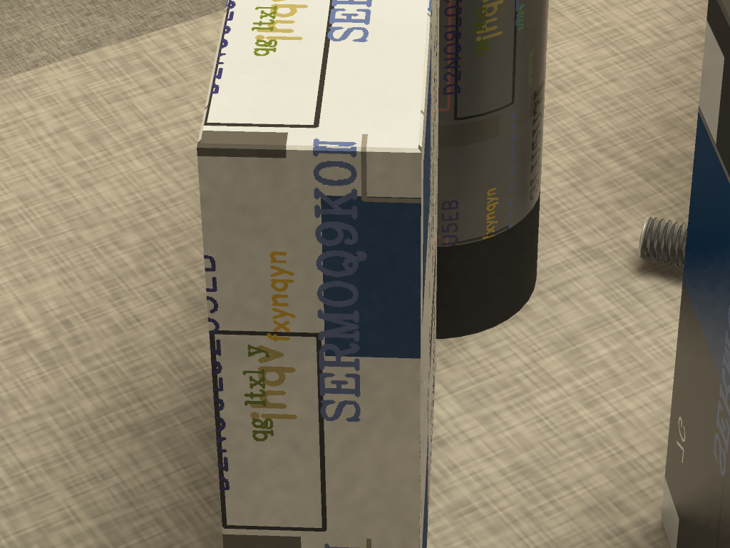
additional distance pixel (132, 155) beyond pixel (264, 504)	272 millimeters
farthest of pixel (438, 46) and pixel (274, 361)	Pixel (438, 46)
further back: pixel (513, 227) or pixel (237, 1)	Pixel (513, 227)
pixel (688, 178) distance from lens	877 millimeters
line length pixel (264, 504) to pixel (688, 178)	312 millimeters
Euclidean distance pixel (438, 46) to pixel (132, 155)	228 millimeters
